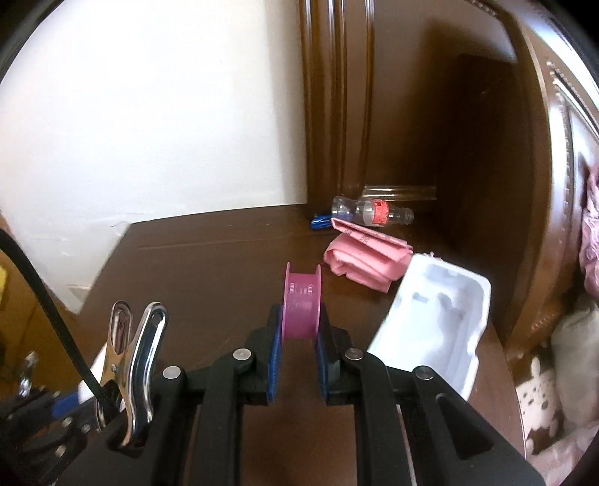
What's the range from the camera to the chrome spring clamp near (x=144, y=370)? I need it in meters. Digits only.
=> 0.061
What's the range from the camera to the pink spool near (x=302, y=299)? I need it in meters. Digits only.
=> 0.101
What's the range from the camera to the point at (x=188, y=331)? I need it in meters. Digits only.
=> 0.170
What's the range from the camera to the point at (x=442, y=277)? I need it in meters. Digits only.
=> 0.158
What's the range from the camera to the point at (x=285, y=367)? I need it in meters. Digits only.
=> 0.149
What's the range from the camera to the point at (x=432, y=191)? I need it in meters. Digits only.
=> 0.256
